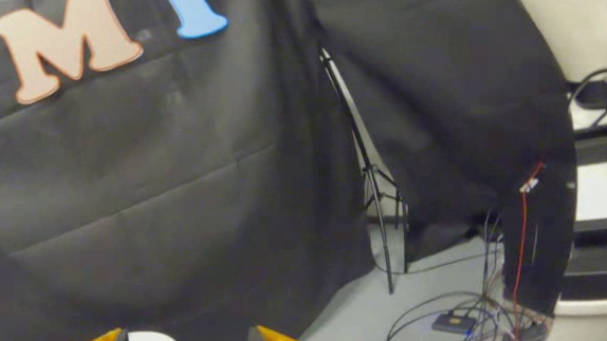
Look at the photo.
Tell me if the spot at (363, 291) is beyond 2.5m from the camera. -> nope
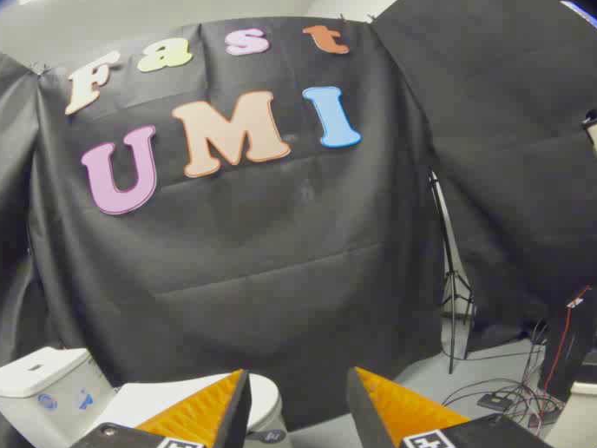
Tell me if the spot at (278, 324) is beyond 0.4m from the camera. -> yep
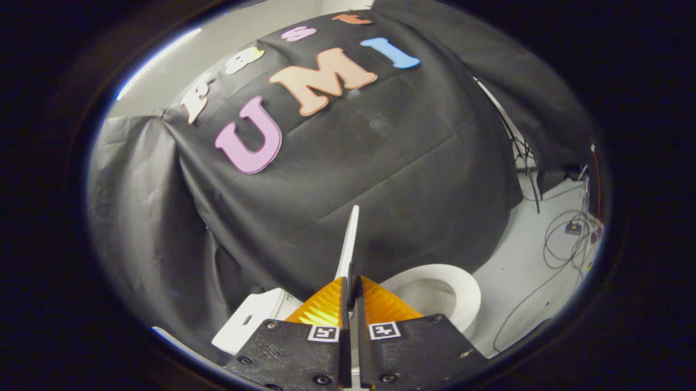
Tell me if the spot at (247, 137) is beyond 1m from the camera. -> nope
